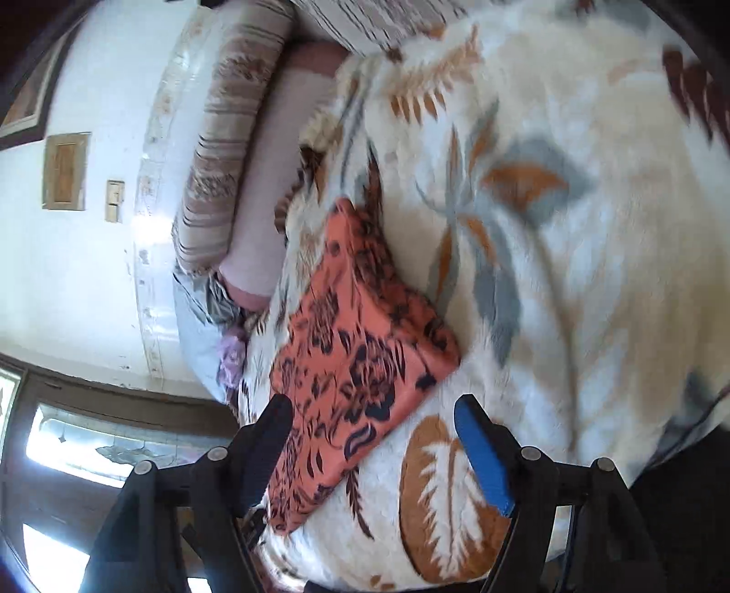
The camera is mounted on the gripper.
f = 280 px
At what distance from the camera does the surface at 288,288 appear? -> Roughly 586 mm from the viewpoint.
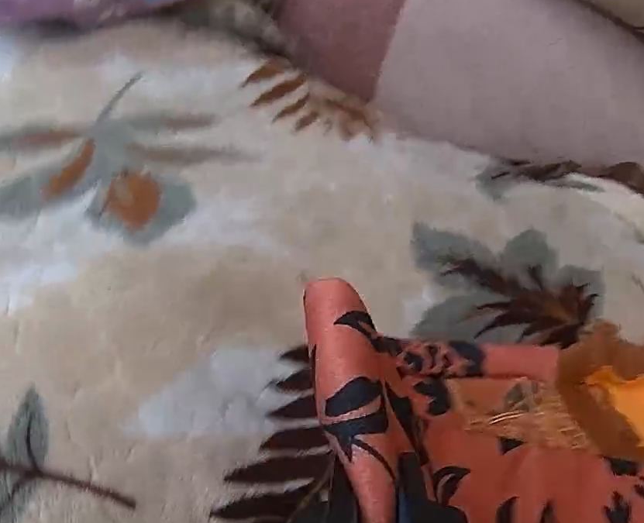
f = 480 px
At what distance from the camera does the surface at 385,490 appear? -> Roughly 98 mm from the viewpoint.
